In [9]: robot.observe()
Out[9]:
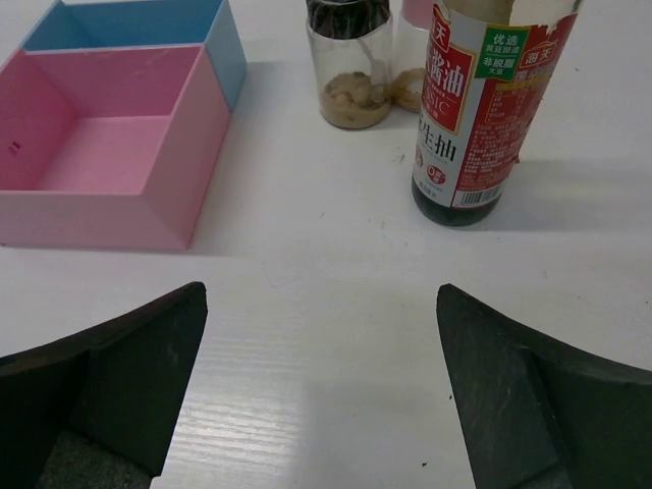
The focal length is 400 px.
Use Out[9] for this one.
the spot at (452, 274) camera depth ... 269 mm.
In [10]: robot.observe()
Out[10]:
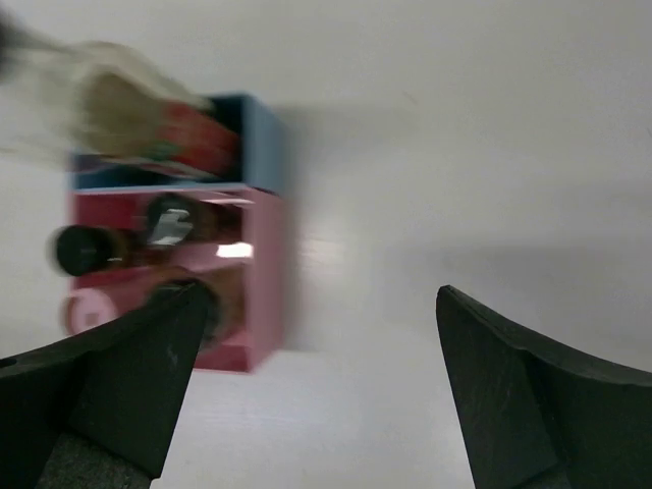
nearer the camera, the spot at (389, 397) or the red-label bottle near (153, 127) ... The red-label bottle near (153, 127).
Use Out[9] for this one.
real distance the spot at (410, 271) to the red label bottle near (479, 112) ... 115 mm.
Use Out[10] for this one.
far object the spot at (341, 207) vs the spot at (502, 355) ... The spot at (341, 207).
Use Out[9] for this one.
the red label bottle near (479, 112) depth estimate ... 199 mm.
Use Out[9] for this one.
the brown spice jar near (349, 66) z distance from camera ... 294 mm.
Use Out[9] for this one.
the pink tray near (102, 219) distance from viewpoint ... 273 mm.
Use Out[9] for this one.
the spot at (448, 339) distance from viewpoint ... 132 mm.
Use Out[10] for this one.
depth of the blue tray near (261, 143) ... 338 mm.
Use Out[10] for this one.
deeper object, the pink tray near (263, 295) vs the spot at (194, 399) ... The spot at (194, 399).
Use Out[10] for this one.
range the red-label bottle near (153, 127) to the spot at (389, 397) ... 293 mm.
